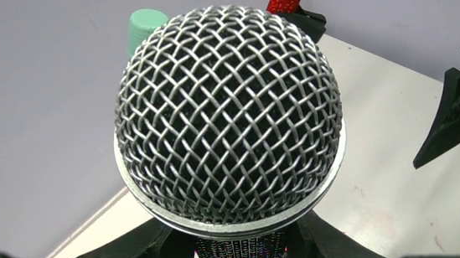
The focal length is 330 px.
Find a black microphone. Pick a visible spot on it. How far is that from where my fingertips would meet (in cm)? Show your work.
Where the fingertips would meet: at (242, 199), depth ≈ 14.9 cm
Black microphone: at (228, 120), depth ≈ 6.5 cm
Forward = object depth − fingertip depth = 6.5 − 14.9 = -8.4 cm
Right of the fingertips ≈ 0.1 cm
Down from the fingertips ≈ -2.6 cm
Total distance = √(forward² + right² + down²) = √((-8.4)² + 0.1² + (-2.6)²) = 8.8 cm
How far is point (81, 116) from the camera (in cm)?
59.1
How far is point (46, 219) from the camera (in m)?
0.647
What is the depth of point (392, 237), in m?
0.577
